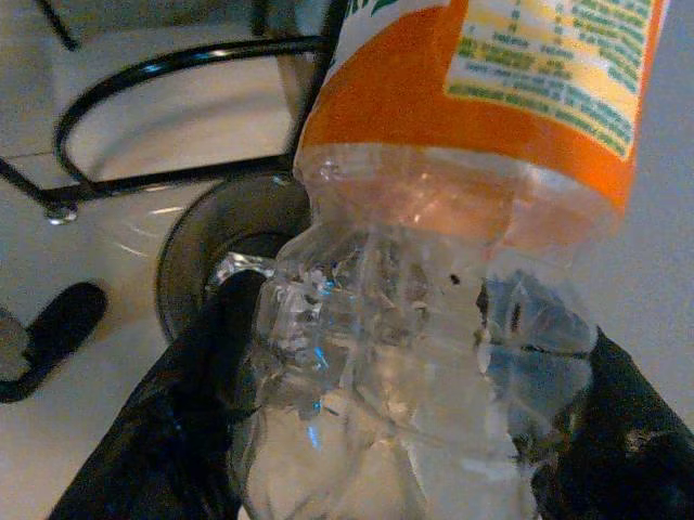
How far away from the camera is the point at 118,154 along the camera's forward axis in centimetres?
62.6

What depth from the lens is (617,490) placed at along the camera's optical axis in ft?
0.203

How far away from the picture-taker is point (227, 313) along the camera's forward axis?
0.074 meters

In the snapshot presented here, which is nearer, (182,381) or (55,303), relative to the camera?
(182,381)

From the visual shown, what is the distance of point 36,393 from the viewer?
2.031ft

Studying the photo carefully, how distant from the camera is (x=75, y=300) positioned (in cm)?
62.4

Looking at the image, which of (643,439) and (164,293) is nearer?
(643,439)

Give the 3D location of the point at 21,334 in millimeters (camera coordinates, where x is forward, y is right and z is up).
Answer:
(522, -389, -94)

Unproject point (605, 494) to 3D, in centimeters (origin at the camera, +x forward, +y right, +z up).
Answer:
(6.3, 3.7, -3.4)

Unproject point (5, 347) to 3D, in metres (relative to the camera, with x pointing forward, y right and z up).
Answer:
(0.497, -0.388, -0.105)

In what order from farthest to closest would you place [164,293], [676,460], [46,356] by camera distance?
1. [46,356]
2. [164,293]
3. [676,460]

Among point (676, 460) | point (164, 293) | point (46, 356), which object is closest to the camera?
point (676, 460)

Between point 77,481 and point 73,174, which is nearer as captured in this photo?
point 77,481

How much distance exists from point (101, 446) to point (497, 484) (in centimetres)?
5.8

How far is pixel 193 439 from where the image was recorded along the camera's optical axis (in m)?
0.063

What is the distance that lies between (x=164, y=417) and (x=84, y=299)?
671mm

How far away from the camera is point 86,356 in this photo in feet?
2.088

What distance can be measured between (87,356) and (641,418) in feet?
2.375

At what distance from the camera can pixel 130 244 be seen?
2.152 feet

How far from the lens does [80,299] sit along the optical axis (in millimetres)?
627

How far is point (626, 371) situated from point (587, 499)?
2.0 centimetres

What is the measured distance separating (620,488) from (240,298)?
6.4 cm

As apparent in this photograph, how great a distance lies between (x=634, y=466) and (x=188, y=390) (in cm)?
6.4
